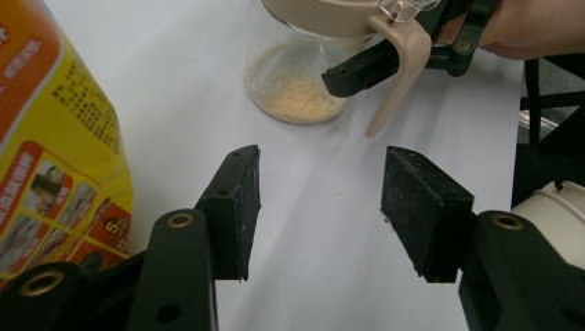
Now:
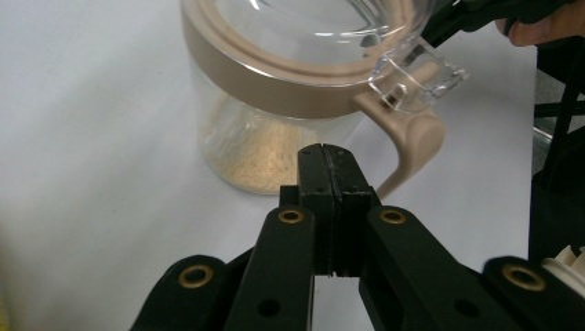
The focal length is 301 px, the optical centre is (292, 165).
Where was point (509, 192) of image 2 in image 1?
[498, 132]
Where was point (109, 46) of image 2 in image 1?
[171, 15]
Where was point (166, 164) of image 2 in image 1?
[220, 101]
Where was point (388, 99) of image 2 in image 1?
[392, 15]
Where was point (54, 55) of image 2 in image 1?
[131, 22]
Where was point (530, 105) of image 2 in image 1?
[519, 66]
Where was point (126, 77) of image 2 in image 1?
[185, 39]
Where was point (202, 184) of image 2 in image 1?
[248, 115]
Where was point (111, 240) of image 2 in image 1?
[184, 151]
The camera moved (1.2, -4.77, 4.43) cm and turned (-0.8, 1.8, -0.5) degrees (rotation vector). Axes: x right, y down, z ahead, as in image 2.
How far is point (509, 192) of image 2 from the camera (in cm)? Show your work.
Match in image 1: (498, 132)
Lens distortion: small
With the camera's turn undone = (498, 132) rotated by (0.8, -1.8, 0.5) degrees = (485, 130)
Disparity in y = 130 - 192 = -62 px
Pixels from centre = 130 - 165 = -35 px
Depth = (focal length * move down - pixels from centre * move ahead) / disparity = (301 * (-4.77) - (-35) * 4.43) / (-62) = (-1435.77 - (-155.05)) / (-62) = -1280.72 / (-62) = 20.7 cm
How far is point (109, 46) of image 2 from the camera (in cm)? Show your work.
Match in image 1: (171, 15)
Lens distortion: small
With the camera's turn undone = (171, 15) rotated by (0.8, -1.8, 0.5) degrees = (160, 7)
Disparity in x = 160 - 109 = 51 px
Pixels from centre = 160 - 292 = -132 px
Depth = (focal length * move right - pixels from centre * move ahead) / disparity = (301 * 1.2 - (-132) * 4.43) / 51 = (361.2 - (-584.76)) / 51 = 945.96 / 51 = 18.5 cm
